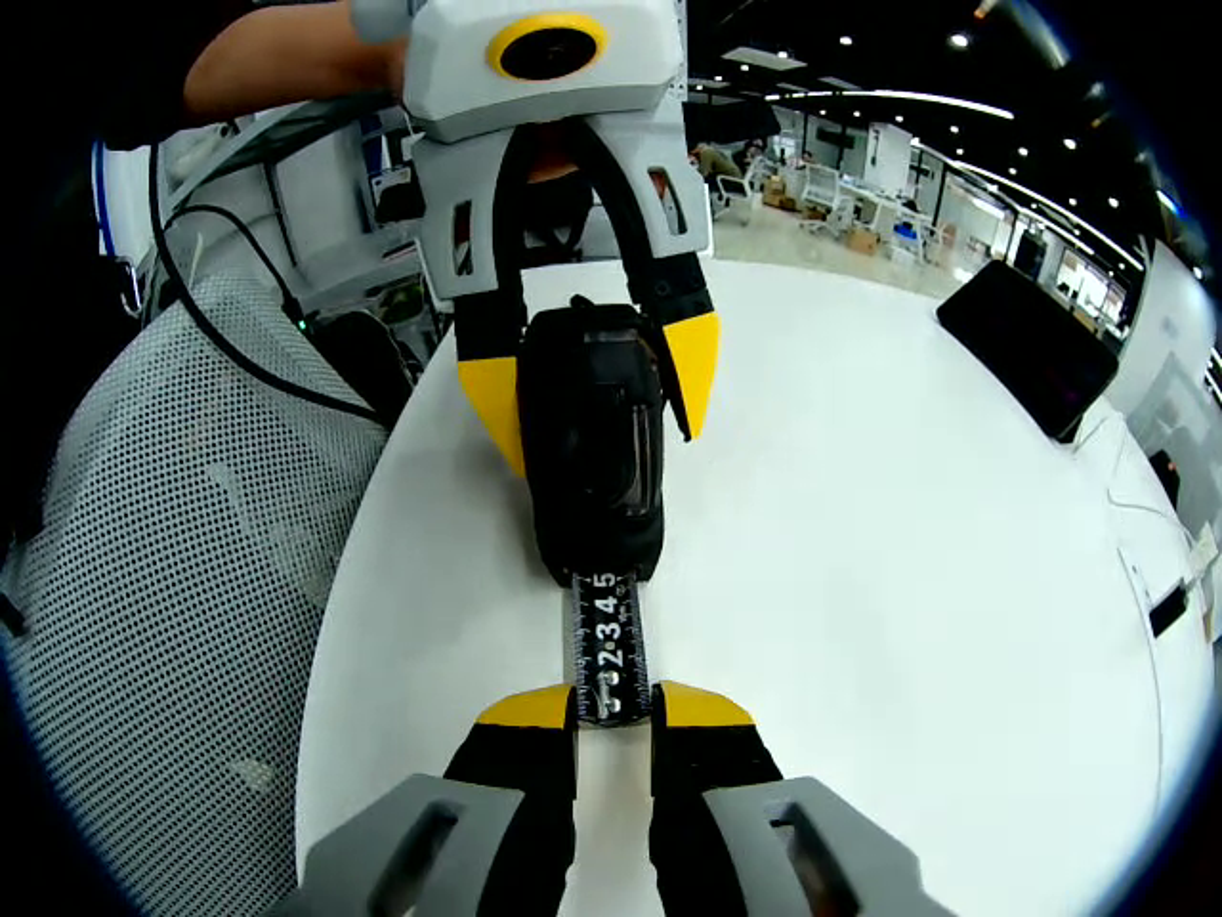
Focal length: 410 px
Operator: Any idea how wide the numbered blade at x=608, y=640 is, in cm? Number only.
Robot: 2.2
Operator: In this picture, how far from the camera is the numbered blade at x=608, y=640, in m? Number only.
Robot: 0.127
